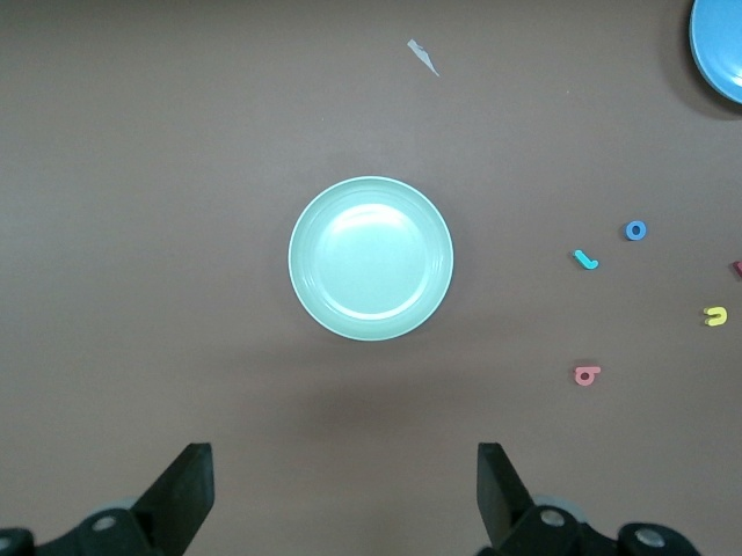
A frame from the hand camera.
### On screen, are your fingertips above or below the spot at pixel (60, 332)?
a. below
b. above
a

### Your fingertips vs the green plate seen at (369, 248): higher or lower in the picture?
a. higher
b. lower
b

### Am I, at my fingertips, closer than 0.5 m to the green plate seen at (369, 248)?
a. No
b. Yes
b

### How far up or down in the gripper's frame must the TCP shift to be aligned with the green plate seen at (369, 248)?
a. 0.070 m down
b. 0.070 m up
b

